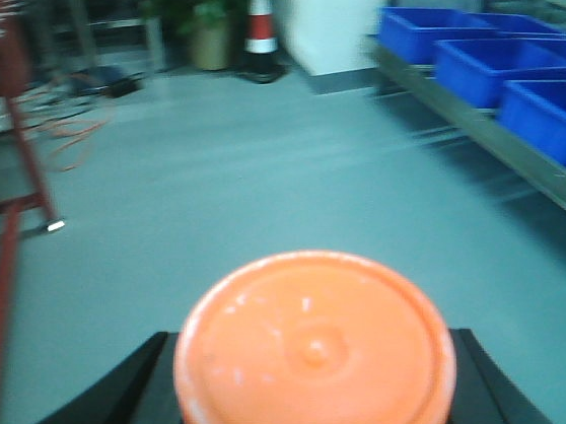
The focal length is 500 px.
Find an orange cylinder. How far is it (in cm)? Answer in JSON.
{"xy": [314, 379], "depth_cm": 9.1}
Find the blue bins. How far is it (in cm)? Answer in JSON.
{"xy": [560, 115], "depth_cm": 154.6}
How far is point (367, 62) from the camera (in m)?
2.850
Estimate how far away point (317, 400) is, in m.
0.089
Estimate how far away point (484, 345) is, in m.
1.434
